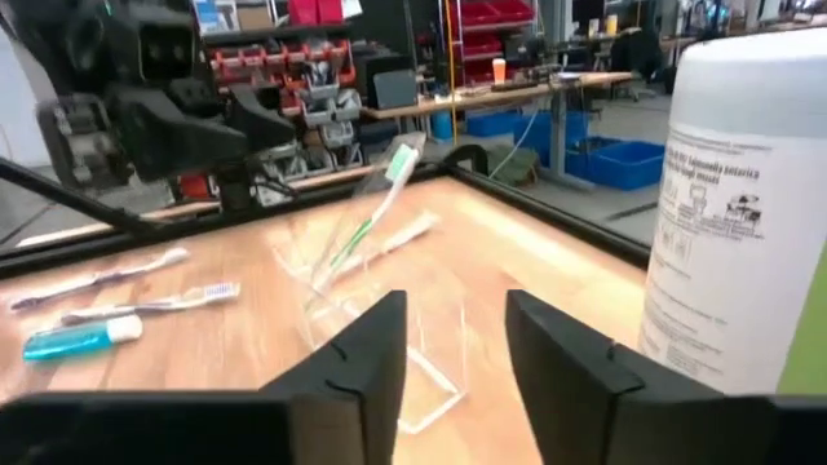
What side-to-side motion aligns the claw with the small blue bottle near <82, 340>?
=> 32.1 cm to the left.
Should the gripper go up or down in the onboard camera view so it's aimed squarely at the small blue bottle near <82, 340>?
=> Down.
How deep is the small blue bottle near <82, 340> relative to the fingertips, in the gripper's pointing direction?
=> Approx. 22.9 cm.
